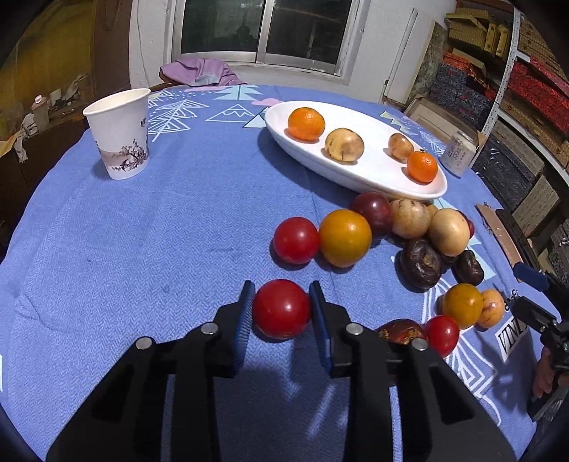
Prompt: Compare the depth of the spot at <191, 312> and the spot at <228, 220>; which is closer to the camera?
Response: spot at <191, 312>

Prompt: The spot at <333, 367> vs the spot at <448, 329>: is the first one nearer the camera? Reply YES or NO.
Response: YES.

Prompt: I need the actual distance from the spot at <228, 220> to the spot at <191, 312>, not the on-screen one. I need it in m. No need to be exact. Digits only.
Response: 0.08

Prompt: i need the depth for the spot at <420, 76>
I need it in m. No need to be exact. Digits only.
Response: 1.04

